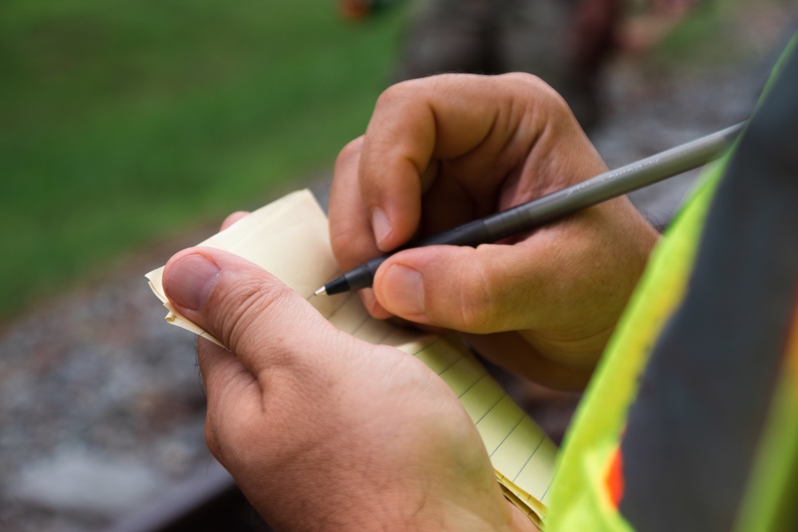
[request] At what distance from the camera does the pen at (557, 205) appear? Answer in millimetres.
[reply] 327
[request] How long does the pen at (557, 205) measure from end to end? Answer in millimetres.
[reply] 132
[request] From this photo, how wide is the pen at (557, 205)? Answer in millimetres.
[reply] 8
